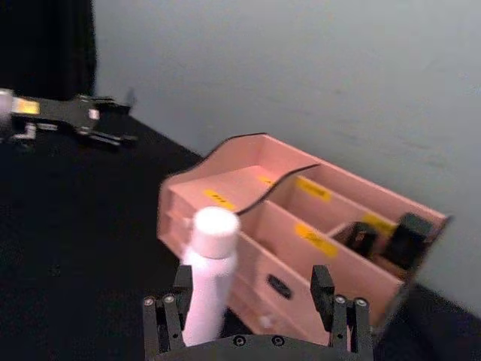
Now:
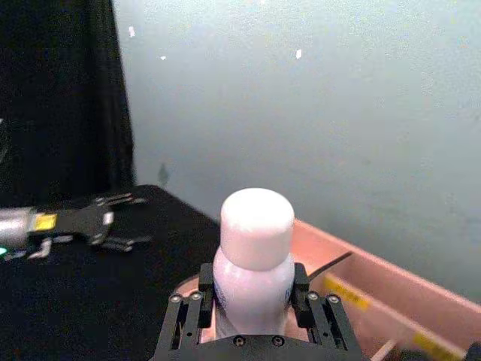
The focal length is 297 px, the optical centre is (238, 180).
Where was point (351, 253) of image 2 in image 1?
[319, 164]
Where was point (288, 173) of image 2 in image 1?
[265, 100]
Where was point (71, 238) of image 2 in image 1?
[55, 127]
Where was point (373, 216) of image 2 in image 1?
[337, 142]
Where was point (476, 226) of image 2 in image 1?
[416, 150]
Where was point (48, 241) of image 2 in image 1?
[31, 126]
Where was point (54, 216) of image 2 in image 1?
[37, 103]
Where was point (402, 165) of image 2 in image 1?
[369, 96]
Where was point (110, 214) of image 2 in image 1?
[96, 111]
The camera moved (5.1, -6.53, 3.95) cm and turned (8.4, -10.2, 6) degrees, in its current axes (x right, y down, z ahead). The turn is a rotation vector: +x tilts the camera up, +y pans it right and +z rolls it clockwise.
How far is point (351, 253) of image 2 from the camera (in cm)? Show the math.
Same point in image 1: (319, 164)
Lens distortion: small
With the camera's turn undone = (319, 164) rotated by (-8.4, 10.2, -6) degrees = (379, 196)
Shift in y = 196 − 253 = -57 px
Pixels from centre = 196 − 180 = 16 px
Depth = (focal length × move down − pixels from centre × move ahead) ÷ shift = (297 × (-6.53) − 16 × 3.95) ÷ (-57) = (-1939.41 − 63.2) ÷ (-57) = -2002.61 ÷ (-57) = 35.1 cm
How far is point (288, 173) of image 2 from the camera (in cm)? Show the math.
Same point in image 1: (265, 100)
Lens distortion: small
With the camera's turn undone = (265, 100) rotated by (-8.4, 10.2, -6) degrees = (312, 138)
Shift in y = 138 − 173 = -35 px
Pixels from centre = 138 − 180 = -42 px
Depth = (focal length × move down − pixels from centre × move ahead) ÷ shift = (297 × (-6.53) − (-42) × 3.95) ÷ (-35) = (-1939.41 − (-165.9)) ÷ (-35) = -1773.51 ÷ (-35) = 50.7 cm
